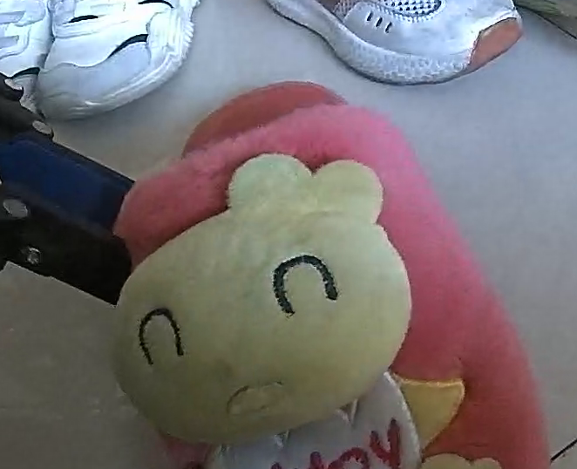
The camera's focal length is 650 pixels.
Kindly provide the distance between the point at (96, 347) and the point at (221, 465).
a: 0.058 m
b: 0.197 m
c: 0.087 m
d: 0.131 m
d
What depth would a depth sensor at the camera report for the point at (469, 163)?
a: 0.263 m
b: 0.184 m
a
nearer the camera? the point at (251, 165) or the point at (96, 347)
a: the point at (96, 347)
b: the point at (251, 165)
b
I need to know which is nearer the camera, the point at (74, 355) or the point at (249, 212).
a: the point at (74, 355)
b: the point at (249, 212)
b
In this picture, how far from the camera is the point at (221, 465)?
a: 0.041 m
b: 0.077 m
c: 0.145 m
c
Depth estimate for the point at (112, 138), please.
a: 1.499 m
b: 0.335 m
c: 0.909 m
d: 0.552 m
b
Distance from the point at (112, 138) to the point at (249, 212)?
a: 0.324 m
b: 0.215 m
b
